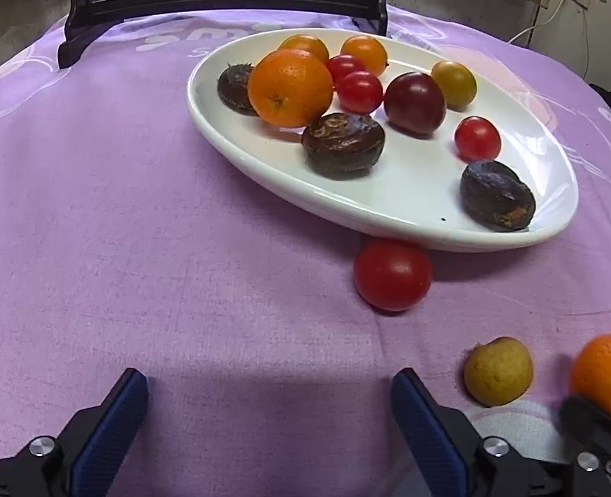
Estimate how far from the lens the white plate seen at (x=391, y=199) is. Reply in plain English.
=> I'd estimate 18 cm.
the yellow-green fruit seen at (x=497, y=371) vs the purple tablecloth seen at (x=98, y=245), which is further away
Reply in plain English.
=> The purple tablecloth is further.
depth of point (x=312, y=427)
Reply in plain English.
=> About 11 cm from the camera.
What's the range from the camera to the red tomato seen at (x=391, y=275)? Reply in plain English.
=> Looks like 13 cm.
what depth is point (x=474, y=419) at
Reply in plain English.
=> Roughly 12 cm from the viewpoint.
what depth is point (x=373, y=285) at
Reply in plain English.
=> The camera is 14 cm from point (x=373, y=285).
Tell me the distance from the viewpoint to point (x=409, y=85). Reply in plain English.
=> Roughly 20 cm from the viewpoint.
